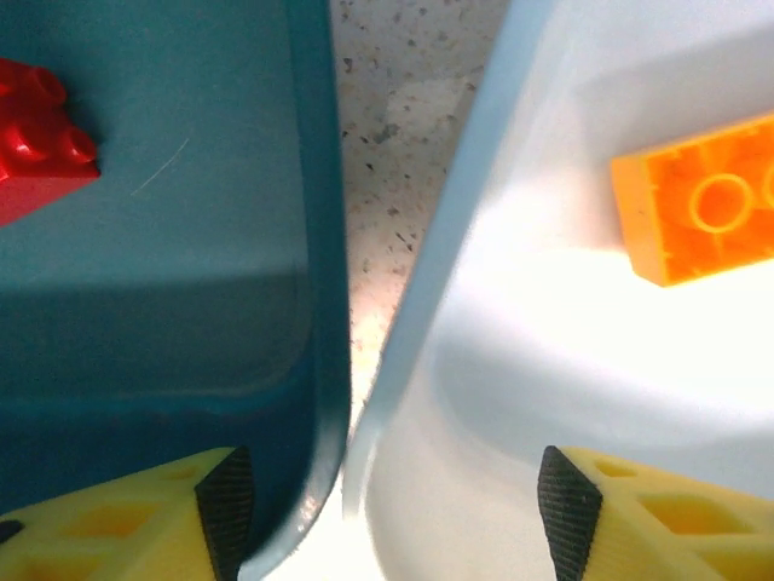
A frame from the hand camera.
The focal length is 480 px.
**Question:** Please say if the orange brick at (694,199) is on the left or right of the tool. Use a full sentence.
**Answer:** To reach the orange brick at (694,199), the hand has to go right.

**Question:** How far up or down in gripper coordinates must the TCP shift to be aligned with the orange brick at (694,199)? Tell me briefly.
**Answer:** The gripper should go 0.045 metres up.

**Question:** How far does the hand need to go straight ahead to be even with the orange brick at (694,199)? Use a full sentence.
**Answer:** The forward distance from the fingertips along the gripper's axis to the orange brick at (694,199) is 0.036 metres.

